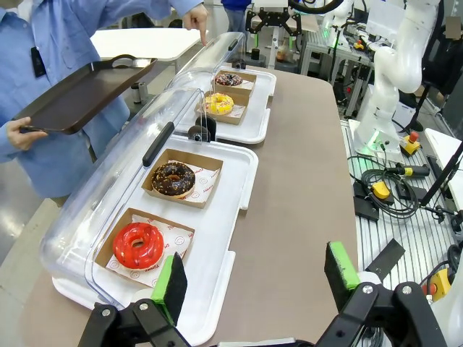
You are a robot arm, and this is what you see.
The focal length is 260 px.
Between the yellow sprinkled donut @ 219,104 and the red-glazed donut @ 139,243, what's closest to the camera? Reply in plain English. Between the red-glazed donut @ 139,243 and the yellow sprinkled donut @ 219,104, the nearer to the camera turns out to be the red-glazed donut.
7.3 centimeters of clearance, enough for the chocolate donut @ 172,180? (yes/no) No.
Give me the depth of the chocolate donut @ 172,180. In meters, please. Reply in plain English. The camera sees the chocolate donut @ 172,180 at a depth of 0.558 meters.
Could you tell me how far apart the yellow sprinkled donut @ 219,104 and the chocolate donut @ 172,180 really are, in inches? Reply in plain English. Measured point to point, the yellow sprinkled donut @ 219,104 and the chocolate donut @ 172,180 are 13.6 inches apart.
